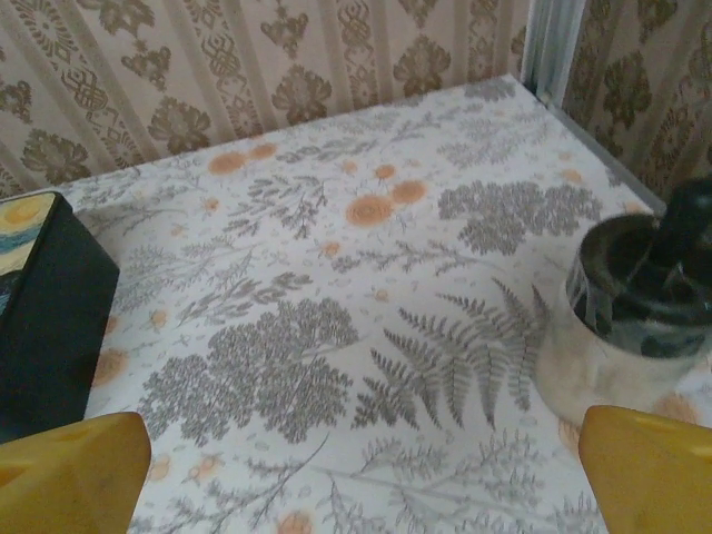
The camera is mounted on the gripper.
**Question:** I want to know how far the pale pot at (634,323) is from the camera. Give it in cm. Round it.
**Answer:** 17 cm.

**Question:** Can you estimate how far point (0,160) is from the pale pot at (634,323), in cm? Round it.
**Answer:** 60 cm.

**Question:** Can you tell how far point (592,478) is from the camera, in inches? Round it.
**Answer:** 4 in.

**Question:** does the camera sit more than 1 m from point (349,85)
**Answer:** No.

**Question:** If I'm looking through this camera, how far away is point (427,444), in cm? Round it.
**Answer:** 25 cm.

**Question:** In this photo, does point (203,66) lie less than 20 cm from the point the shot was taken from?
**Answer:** No.

